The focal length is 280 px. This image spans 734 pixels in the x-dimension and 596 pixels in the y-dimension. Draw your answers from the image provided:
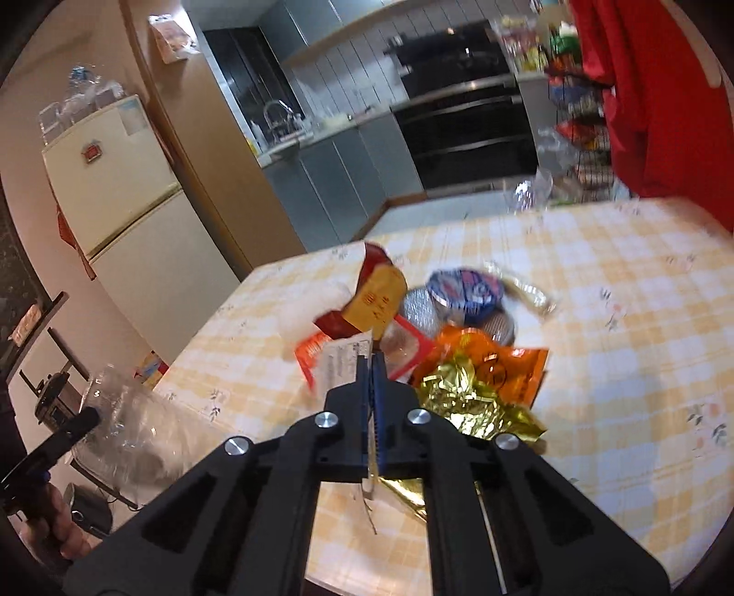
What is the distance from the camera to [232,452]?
0.063 meters

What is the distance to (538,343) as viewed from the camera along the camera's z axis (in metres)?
0.255

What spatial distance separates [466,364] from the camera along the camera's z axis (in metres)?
0.245

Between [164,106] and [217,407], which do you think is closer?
[217,407]

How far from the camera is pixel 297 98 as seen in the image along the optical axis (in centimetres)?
227.0

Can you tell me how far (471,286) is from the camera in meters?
0.307

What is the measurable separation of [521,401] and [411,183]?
6.888 feet

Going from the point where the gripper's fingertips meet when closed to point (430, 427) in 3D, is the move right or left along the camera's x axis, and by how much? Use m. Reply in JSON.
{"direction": "right", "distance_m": 0.017}

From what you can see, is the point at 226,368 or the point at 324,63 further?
the point at 324,63

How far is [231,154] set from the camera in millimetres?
1002

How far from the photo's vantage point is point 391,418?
0.084 meters

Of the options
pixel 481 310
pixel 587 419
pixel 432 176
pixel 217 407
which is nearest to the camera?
pixel 587 419

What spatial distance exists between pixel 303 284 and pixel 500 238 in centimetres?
40.6

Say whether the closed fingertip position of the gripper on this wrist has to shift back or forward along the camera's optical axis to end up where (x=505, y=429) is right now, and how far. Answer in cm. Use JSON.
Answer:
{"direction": "forward", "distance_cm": 5.4}

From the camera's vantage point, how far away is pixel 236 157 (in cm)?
102.2

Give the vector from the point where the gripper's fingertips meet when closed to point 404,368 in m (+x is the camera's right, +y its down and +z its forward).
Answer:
(0.033, 0.032, 0.125)

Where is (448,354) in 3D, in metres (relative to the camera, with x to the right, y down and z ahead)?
(0.078, 0.058, 0.259)

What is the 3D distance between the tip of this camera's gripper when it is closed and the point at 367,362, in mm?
11

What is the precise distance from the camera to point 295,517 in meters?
0.044

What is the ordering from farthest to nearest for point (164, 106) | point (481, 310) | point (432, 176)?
point (432, 176) > point (164, 106) > point (481, 310)

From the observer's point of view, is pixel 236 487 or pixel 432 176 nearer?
pixel 236 487

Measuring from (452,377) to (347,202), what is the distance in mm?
1736

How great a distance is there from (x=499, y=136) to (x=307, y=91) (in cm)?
191.6

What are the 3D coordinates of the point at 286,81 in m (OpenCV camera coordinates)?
(-0.807, -2.122, 2.145)

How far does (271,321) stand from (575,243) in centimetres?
55.1

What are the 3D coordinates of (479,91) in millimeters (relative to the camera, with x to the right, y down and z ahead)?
(721, -1303, 1366)

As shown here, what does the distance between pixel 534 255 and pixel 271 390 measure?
0.427 metres
